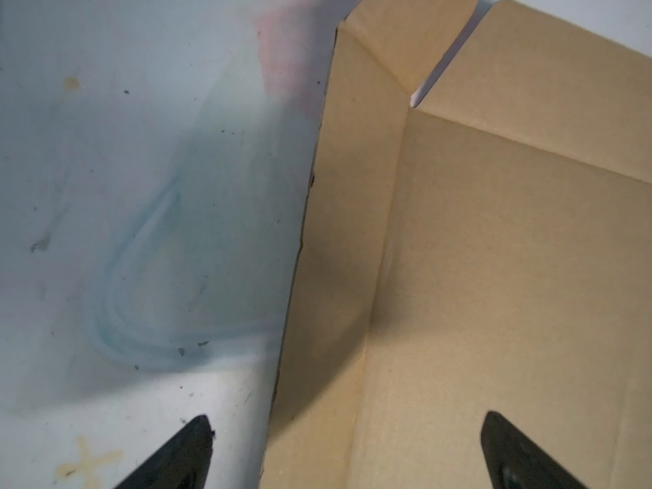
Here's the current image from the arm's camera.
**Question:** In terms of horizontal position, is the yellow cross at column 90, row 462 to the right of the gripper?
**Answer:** No.

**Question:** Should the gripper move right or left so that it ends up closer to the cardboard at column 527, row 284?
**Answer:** right

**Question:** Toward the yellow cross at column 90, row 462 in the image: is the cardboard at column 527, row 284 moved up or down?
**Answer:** down

